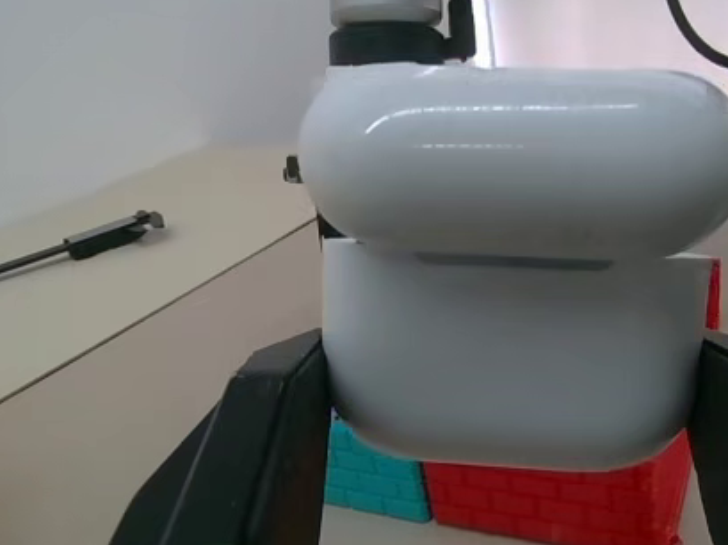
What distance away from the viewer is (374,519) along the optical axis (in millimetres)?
216

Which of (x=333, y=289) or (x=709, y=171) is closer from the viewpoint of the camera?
(x=709, y=171)

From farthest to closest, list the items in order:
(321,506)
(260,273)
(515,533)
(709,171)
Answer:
1. (260,273)
2. (515,533)
3. (321,506)
4. (709,171)

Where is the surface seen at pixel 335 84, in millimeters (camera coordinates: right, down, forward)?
(-3, -21, 79)

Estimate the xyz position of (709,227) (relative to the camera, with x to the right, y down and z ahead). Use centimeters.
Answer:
(3.7, -0.5, 7.2)

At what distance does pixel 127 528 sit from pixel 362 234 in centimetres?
3.9

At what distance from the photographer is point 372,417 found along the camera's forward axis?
92 millimetres

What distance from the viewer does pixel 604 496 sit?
17.6 cm

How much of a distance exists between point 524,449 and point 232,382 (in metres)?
0.038

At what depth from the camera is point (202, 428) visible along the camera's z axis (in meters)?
0.073

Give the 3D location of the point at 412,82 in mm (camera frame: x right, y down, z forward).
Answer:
(5, -20, 76)

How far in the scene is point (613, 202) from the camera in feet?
0.230

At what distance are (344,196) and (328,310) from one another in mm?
21

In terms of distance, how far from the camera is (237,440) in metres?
0.070

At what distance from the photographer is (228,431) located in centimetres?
7.1

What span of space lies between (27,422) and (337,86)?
307 mm

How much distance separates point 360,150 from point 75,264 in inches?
21.02

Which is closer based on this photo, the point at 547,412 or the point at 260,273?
the point at 547,412

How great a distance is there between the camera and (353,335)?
9.1 cm

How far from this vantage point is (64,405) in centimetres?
34.1

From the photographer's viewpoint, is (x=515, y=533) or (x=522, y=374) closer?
(x=522, y=374)

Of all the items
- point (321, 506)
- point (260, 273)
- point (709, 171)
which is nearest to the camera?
point (709, 171)
